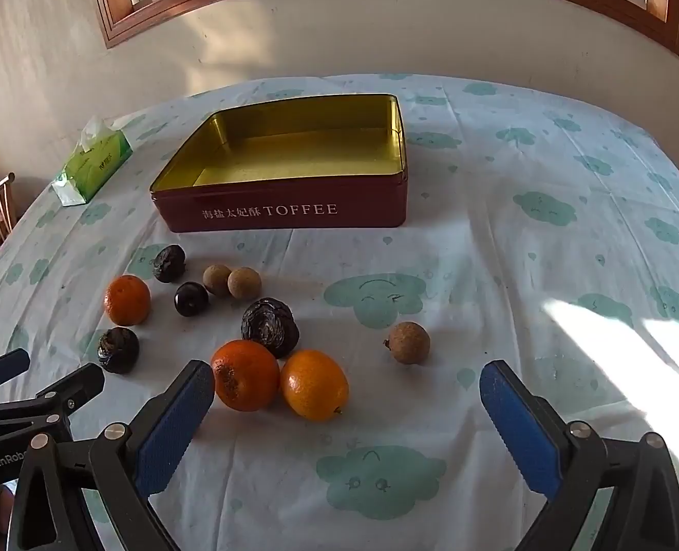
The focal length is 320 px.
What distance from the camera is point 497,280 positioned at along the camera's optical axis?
0.691 ft

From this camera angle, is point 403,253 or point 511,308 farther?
point 403,253

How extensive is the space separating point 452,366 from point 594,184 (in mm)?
300

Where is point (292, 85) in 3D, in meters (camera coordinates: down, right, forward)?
(-0.346, -0.088, 0.500)

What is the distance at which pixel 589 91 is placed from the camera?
46.0 centimetres

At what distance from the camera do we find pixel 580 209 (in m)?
0.250

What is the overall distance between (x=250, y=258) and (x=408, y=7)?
1.987 feet

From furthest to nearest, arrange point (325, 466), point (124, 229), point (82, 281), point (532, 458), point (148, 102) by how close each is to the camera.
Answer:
point (148, 102), point (124, 229), point (82, 281), point (325, 466), point (532, 458)

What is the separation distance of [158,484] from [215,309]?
0.175m

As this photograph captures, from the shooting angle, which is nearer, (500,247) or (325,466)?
(325,466)

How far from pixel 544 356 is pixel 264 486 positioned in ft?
0.624

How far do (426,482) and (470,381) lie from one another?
0.065 metres

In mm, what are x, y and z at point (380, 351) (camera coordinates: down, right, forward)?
(47, 25, 193)

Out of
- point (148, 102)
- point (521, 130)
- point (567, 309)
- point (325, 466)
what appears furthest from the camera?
point (148, 102)

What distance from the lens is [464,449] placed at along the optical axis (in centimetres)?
14.7

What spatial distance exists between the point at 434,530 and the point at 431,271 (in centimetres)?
17.4

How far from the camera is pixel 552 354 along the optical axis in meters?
0.171

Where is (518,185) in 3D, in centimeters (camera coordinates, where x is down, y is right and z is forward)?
(-9.0, 18.1, 27.4)

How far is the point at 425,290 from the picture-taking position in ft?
0.706

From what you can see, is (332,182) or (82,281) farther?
(82,281)

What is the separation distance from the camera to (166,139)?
445 mm

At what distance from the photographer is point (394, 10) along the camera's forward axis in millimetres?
470

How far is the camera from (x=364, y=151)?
1.096ft
